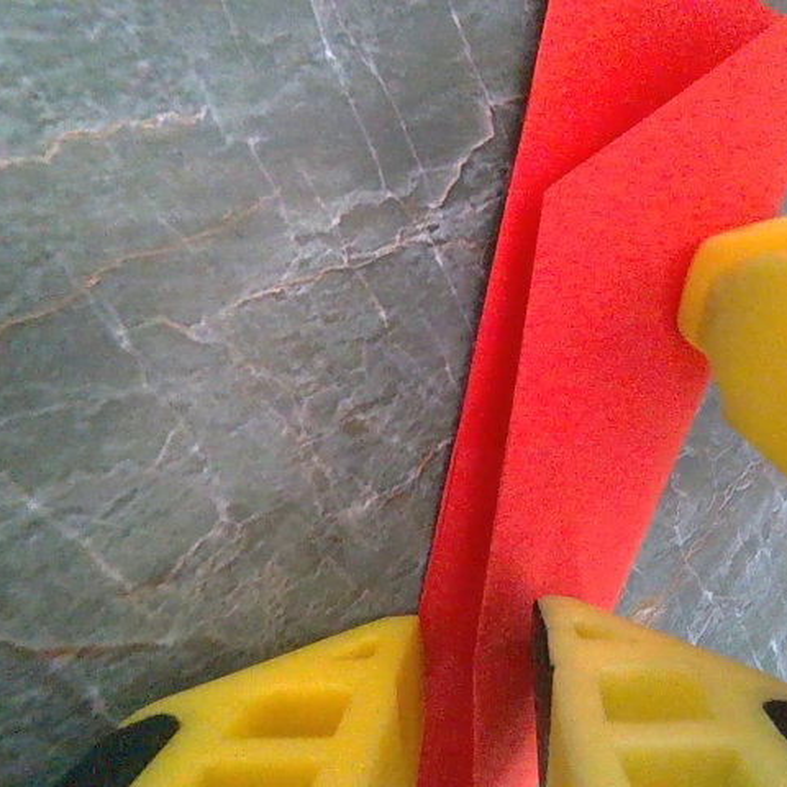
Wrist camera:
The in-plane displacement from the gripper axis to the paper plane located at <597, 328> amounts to 1.8 cm right and 3.7 cm up.
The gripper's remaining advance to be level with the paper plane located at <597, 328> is 2.9 cm.
